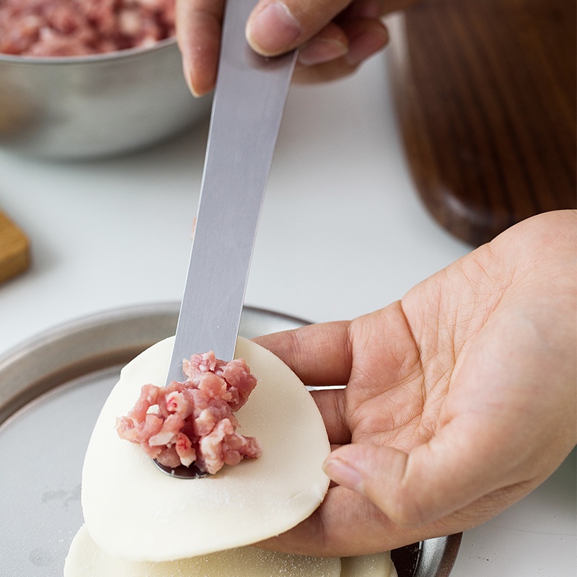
Operator: What does the round dumpling wrapper seen at (x=209, y=500) measure across?
1: 8.8 cm
2: 14.8 cm
Robot: 1
Operator: How wide should I open the fingers to get around the minced meat filling seen at (x=194, y=416)?
1: 7.7 cm
2: 5.0 cm
3: 11.9 cm
Robot: 2
Operator: distance the minced meat filling seen at (x=194, y=416) and the round dumpling wrapper seen at (x=209, y=500)
1: 2.9 cm
2: 29.6 cm
3: 13.7 cm
4: 6.3 cm
Robot: 1
Operator: Report the depth value at the minced meat filling seen at (x=194, y=416).
1: 38.0 cm
2: 75.7 cm
Robot: 1
